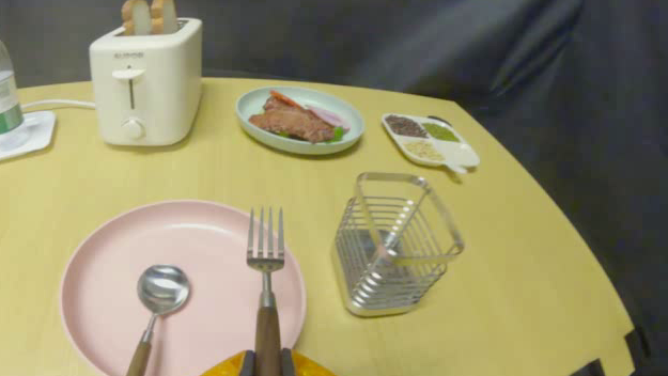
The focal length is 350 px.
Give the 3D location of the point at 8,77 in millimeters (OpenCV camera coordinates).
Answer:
(-417, -190, 289)

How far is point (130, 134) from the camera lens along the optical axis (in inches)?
14.64

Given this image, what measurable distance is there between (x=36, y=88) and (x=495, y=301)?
0.907 meters

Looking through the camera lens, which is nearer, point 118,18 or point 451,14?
point 118,18

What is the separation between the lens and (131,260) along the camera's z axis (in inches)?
10.51

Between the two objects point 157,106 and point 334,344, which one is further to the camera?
point 157,106

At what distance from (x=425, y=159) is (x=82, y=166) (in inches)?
19.24

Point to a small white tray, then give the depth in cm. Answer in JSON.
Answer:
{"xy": [14, 139], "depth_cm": 33.8}

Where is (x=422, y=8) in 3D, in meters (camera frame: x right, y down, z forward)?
(0.231, -0.494, 0.717)

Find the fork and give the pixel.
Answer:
(266, 290)

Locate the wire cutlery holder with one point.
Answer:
(397, 245)

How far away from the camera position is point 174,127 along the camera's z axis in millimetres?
403

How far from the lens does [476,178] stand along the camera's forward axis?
557mm

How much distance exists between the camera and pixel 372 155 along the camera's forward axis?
1.730 ft

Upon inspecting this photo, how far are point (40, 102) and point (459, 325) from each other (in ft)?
2.364

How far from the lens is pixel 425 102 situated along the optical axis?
81.2 centimetres

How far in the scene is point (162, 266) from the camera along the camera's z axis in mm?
264

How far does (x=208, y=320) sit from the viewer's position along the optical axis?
245mm

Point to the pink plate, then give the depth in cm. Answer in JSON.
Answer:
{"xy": [117, 290], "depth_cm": 23.9}

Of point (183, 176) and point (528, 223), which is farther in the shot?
point (528, 223)

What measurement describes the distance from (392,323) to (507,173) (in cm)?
45.5
